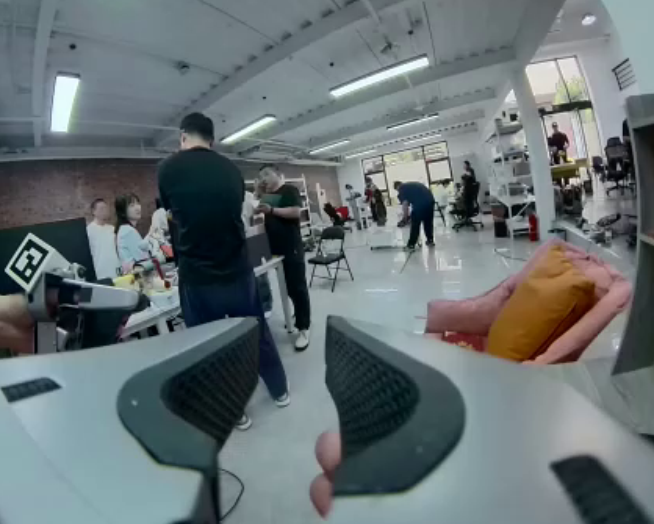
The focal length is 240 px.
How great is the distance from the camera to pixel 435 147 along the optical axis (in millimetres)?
4702

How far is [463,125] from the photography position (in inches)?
176.22

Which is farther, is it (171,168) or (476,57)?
(476,57)

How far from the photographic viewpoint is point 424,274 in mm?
3169

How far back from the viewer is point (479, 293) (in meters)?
2.380

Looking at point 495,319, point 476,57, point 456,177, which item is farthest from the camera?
point 456,177

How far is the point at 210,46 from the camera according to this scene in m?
1.501

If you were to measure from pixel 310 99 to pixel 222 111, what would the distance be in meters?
1.498

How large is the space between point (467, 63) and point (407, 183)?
2197 mm

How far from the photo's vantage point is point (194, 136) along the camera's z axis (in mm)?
935

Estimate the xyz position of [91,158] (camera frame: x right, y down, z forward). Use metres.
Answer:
(-3.902, -1.498, 2.544)

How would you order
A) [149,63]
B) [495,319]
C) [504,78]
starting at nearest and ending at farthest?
[495,319], [149,63], [504,78]

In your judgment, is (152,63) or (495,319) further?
(152,63)

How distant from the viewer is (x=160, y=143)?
3.272 m

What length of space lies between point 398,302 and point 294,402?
5.039 feet

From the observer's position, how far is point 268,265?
1992 mm

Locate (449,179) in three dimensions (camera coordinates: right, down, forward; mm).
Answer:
(2777, -1720, 4807)

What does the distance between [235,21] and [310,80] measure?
1568 millimetres

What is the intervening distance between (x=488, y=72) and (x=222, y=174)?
4.742 m

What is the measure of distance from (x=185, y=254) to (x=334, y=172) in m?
4.764

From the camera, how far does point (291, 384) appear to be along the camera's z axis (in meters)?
1.673

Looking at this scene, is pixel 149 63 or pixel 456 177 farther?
pixel 456 177

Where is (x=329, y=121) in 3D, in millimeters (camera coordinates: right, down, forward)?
(107, -2959, 4439)
